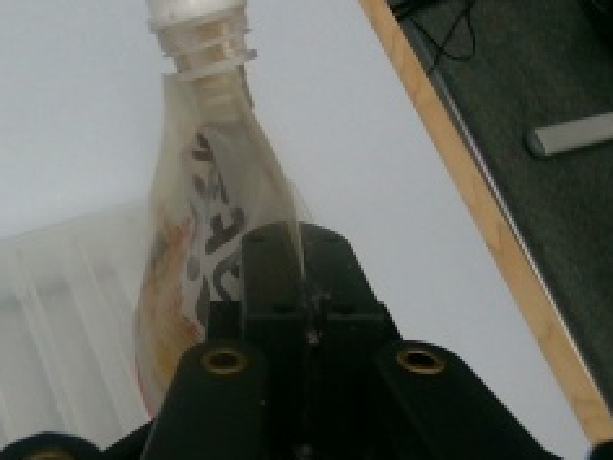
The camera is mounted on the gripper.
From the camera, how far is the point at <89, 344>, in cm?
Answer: Estimated at 27.4 cm.
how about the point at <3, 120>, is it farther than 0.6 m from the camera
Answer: no
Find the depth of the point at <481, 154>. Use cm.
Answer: Maybe 136.4 cm.
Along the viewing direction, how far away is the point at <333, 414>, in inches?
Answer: I'd estimate 3.2 in.
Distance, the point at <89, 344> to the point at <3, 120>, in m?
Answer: Straight line: 0.135 m.
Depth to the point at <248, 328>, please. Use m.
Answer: It's about 0.081 m away.
